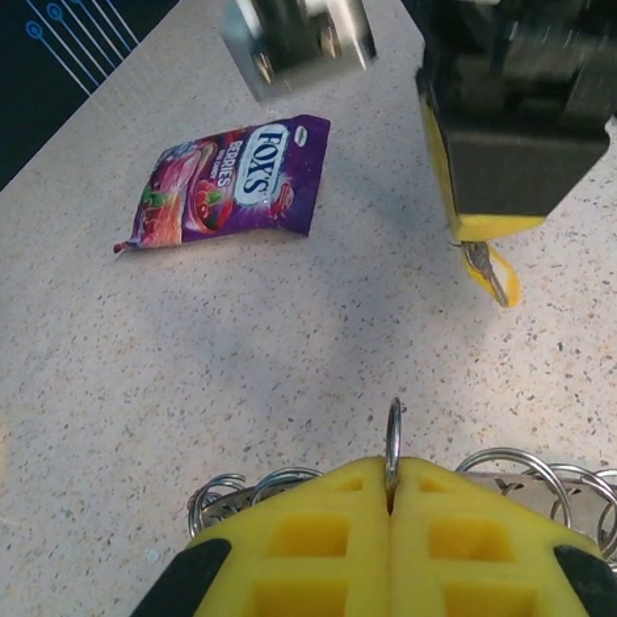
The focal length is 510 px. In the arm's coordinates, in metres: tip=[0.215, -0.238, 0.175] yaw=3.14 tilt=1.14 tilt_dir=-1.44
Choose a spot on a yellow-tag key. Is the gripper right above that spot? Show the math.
Yellow-tag key: pixel (492, 268)
Going straight down, the gripper lands at: (495, 601)
Error right in the image: about 0.022 m
Error up in the image: about 0.125 m
Image right, in the arm's axes = (cos(yaw), sin(yaw)) = (cos(3.14), sin(3.14)) = (-1.000, 0.002)
Image up, in the arm's axes = (-sin(yaw), cos(yaw)) = (-0.002, -1.000)
Move = error right * image right + error up * image up = 0.022 * (-1.000, 0.002) + 0.125 * (-0.002, -1.000) = (-0.022, -0.125) m
Goal = tip + move = (0.215, -0.238) + (-0.022, -0.125) = (0.193, -0.363) m
Length of the move = sqrt((-0.022)^2 + (-0.125)^2) = 0.127 m
Lined up (within 0.02 m)? 0.127 >= 0.02, so no
